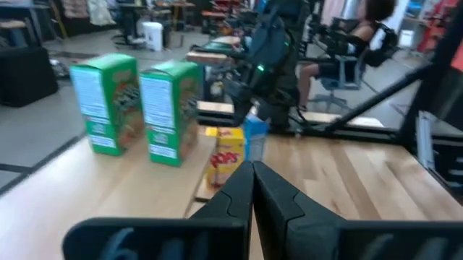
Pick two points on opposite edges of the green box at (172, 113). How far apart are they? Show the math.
True span ~ 7.2 cm
Endpoints: (143, 113), (197, 113)
Span in the image = 197 - 143 = 54 px
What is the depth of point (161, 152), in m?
0.300
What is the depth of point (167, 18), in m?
4.987
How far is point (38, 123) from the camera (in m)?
2.384
